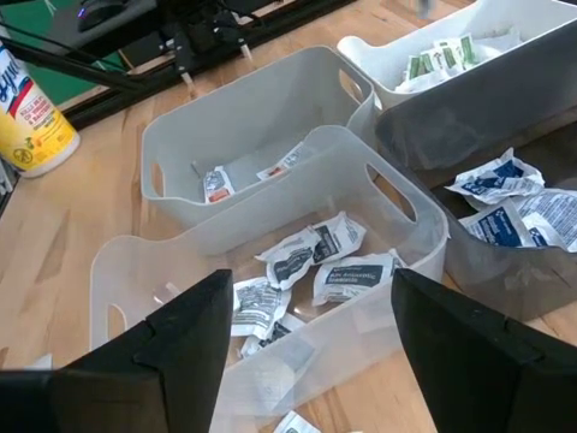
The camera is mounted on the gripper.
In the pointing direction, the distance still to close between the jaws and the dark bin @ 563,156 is 187 millimeters.
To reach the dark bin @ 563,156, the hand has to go right.
